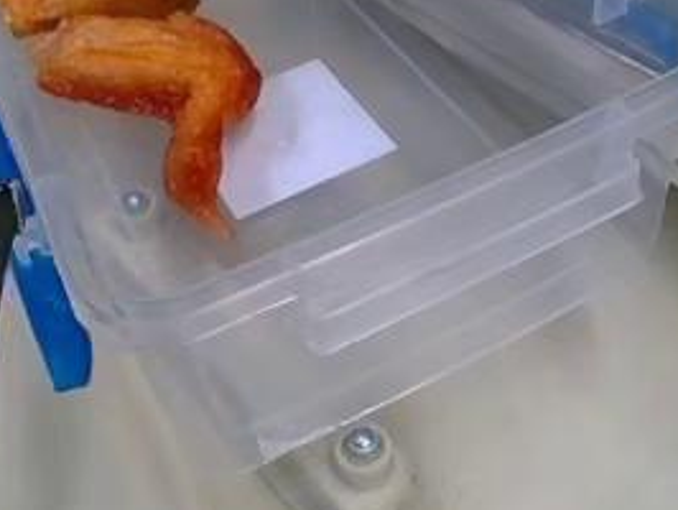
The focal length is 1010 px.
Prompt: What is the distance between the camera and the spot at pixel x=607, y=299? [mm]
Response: about 267 mm

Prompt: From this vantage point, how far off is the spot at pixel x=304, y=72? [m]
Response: about 0.319 m

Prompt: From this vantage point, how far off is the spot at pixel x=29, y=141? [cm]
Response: about 19.2 cm

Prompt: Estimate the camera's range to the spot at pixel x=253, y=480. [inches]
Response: about 9.8 in

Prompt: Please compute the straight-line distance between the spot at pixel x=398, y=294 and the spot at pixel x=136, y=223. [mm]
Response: about 100 mm

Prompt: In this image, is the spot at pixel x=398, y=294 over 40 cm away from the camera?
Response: no

